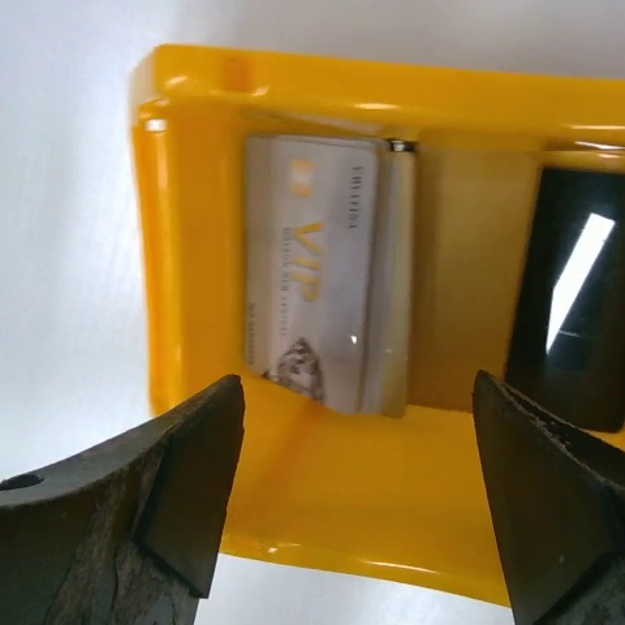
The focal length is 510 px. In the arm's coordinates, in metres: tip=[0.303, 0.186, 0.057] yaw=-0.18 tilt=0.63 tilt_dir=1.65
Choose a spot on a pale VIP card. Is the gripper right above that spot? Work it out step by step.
Pale VIP card: pixel (310, 202)
Spot straight below the gripper: (369, 366)
Error right in the picture ≈ -0.019 m
Error up in the picture ≈ 0.052 m
Picture right, in the arm's axes = (cos(yaw), sin(yaw)) = (cos(-0.18), sin(-0.18)) = (0.984, -0.179)
Picture up, in the arm's axes = (-sin(yaw), cos(yaw)) = (0.179, 0.984)
Move = error right × picture right + error up × picture up = -0.019 × (0.984, -0.179) + 0.052 × (0.179, 0.984) = (-0.009, 0.055) m
Goal = tip + move = (0.303, 0.186) + (-0.009, 0.055) = (0.294, 0.241) m
Length of the move = √((-0.009)² + 0.055²) = 0.056 m
Lined up (within 0.02 m)? 0.056 ≥ 0.02, so no
